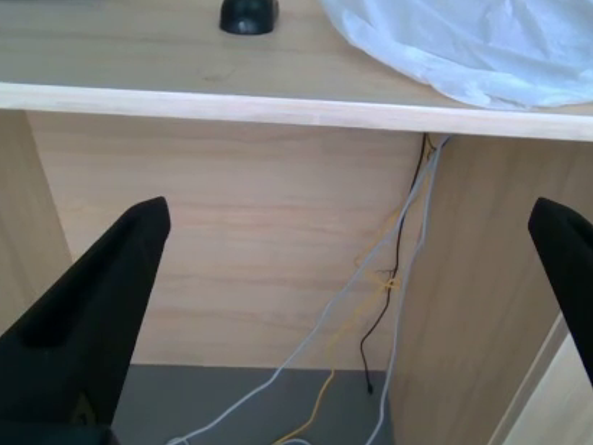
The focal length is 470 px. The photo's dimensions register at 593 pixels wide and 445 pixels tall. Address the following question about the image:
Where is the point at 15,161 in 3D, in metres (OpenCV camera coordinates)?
(-0.469, -0.102, 0.802)

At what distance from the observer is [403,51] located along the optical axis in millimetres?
333

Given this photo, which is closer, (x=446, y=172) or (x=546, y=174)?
(x=546, y=174)

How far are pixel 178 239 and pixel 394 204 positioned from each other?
446 millimetres

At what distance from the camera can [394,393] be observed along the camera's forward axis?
1081 mm

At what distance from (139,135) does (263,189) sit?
0.789 ft

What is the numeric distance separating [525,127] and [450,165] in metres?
0.46

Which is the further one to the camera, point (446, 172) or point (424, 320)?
point (424, 320)

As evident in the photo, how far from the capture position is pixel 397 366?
3.459 ft

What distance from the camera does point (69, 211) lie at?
3.092ft

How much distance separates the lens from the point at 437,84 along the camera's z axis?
1.052 feet

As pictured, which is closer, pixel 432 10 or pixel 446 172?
pixel 432 10

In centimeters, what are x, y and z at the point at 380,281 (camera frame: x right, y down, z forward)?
(18.2, 12.9, 102.0)

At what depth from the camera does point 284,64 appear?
0.37 metres

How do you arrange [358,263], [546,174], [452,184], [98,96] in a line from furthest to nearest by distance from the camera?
[358,263]
[452,184]
[546,174]
[98,96]

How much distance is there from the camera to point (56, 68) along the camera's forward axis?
0.34m

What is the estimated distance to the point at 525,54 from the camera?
286 millimetres

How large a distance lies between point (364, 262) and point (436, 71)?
2.289ft

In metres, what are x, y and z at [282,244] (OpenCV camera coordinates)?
(-0.030, 0.048, 0.980)

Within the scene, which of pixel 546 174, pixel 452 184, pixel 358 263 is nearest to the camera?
pixel 546 174

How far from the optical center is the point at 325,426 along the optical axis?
1097mm

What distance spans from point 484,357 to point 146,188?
65.9cm

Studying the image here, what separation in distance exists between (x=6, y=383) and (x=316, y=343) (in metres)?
1.11
